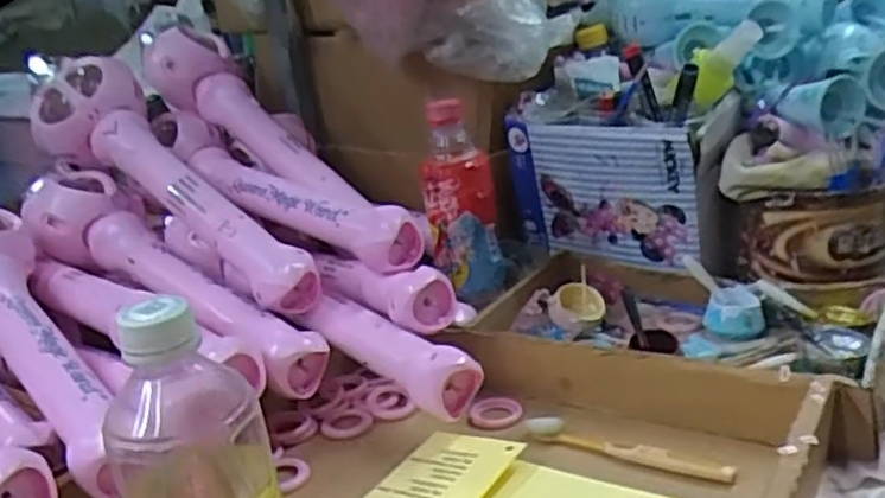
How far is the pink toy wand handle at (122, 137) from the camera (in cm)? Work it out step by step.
Endpoints: (40, 85), (320, 286)
Physical size ≈ 28.7 cm
Size in pixels = √((320 − 40)² + (286 − 85)²) = 345 px
Focal length ≈ 820 px
Depth = focal length × physical size / size in pixels = 820 × 28.7 / 345 = 68.2 cm
